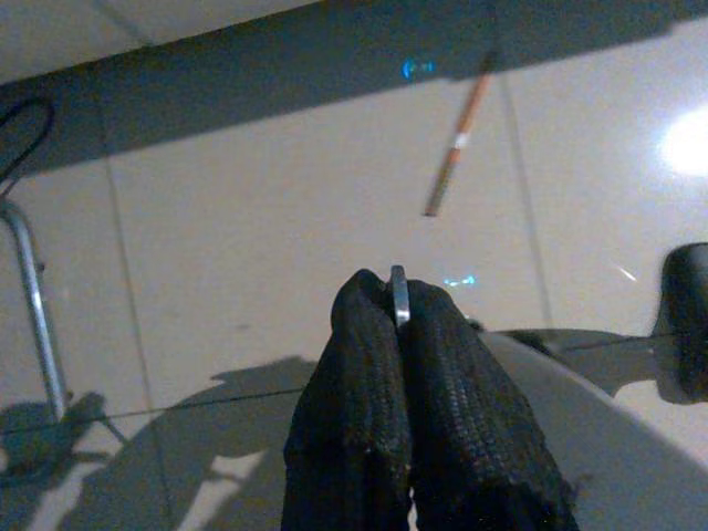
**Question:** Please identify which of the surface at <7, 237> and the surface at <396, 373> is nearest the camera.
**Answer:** surface at <396, 373>

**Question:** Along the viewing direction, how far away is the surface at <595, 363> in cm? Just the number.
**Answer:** 56.1

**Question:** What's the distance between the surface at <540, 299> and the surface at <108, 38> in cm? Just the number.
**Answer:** 59.9

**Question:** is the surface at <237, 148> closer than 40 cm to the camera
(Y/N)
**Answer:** N

